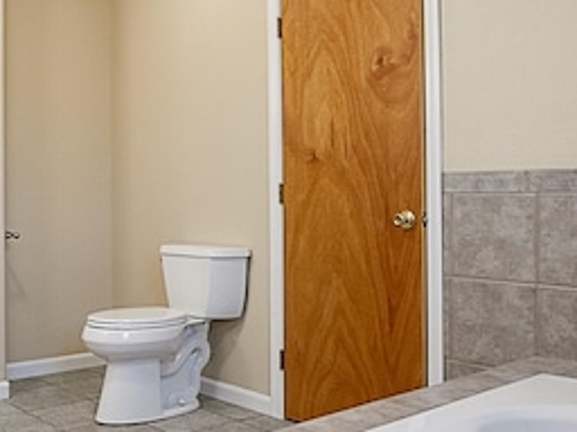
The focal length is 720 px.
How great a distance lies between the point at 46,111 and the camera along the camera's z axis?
3632 millimetres

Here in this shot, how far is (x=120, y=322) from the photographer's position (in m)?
2.82

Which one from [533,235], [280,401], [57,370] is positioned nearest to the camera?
[533,235]

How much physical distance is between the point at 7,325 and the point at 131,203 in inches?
35.9

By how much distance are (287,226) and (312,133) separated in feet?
1.31

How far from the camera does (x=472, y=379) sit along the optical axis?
196cm

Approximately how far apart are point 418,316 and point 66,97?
221 centimetres

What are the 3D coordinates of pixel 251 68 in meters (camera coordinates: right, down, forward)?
(-0.18, -0.65, 3.15)

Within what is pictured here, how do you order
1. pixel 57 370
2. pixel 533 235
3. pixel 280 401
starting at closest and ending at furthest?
pixel 533 235
pixel 280 401
pixel 57 370

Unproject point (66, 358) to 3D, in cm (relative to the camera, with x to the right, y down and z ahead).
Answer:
(-120, 77, 373)

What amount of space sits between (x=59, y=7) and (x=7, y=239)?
1283mm

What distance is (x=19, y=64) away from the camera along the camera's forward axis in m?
3.51

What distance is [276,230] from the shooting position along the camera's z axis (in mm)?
3069

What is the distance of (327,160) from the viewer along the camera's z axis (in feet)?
9.38

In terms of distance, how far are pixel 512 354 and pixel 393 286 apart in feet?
1.48

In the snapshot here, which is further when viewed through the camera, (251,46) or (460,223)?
(251,46)

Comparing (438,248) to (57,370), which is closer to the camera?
(438,248)

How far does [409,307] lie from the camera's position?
103 inches

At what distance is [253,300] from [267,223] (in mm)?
352

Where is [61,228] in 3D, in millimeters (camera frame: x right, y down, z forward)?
(-1230, 67, 3723)

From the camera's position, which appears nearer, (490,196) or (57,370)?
(490,196)

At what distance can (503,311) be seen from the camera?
2.41 m

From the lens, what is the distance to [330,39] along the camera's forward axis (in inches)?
112
